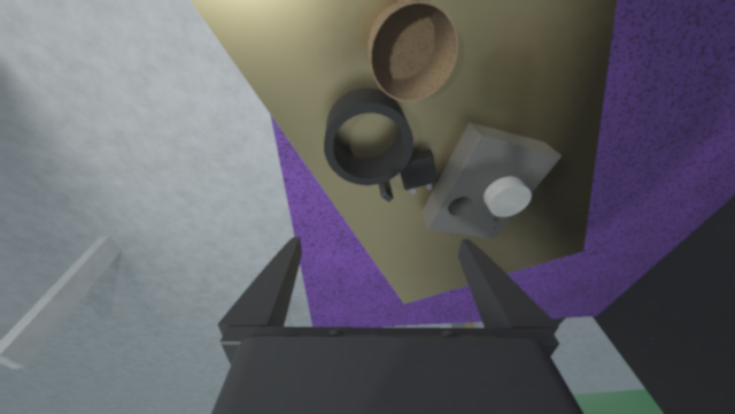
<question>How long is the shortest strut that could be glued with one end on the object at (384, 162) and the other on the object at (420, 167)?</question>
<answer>about 0.008 meters</answer>
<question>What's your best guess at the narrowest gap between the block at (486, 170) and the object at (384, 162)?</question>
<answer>about 0.071 meters</answer>
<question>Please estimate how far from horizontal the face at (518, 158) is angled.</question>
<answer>about 0°</answer>
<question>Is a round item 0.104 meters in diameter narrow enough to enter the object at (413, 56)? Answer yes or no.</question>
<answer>no</answer>
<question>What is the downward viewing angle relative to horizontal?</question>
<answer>about 50°</answer>
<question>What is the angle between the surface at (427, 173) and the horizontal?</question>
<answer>about 1°</answer>
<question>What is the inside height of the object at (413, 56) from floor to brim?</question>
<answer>about 0.057 meters</answer>
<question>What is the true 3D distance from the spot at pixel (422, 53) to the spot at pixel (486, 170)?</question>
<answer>about 0.153 meters</answer>
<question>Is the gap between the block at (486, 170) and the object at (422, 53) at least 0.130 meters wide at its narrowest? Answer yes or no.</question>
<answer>no</answer>
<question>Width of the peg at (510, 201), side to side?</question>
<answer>about 0.050 meters</answer>
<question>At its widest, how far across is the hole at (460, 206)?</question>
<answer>about 0.033 meters</answer>
